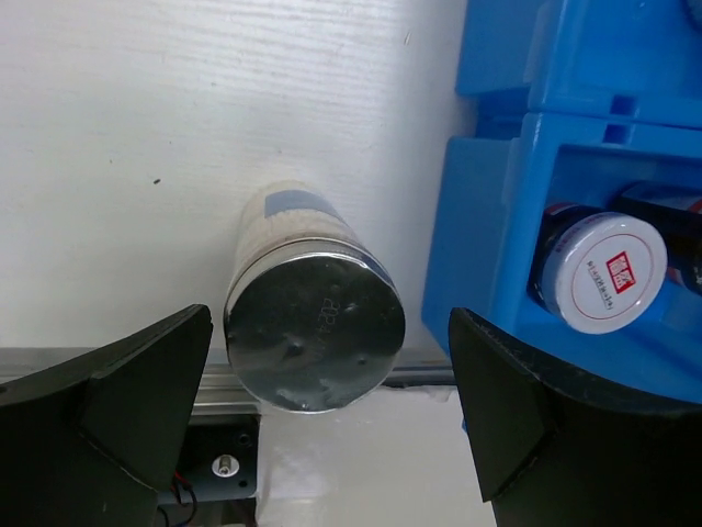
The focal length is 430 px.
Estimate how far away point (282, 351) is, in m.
0.132
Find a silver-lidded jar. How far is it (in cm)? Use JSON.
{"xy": [315, 315], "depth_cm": 13.0}
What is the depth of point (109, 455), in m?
0.088
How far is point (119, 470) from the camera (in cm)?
9.2
